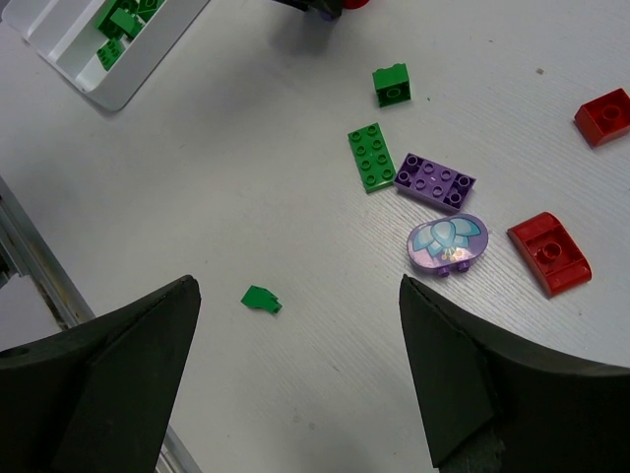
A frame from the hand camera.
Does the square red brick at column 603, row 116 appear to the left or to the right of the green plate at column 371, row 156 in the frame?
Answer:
right
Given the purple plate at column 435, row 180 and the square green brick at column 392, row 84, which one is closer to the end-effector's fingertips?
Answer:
the purple plate
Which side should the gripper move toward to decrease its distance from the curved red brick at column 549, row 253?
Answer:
right
